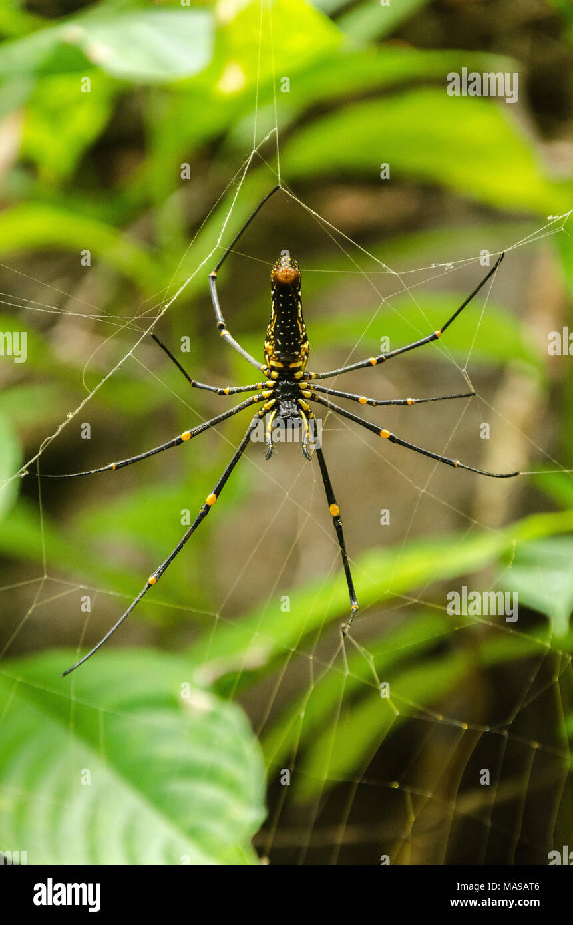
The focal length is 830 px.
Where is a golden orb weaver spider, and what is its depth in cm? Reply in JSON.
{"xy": [284, 403], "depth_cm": 21.9}
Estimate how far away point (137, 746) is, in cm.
18.6
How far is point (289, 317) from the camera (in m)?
0.188
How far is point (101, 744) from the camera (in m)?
0.184
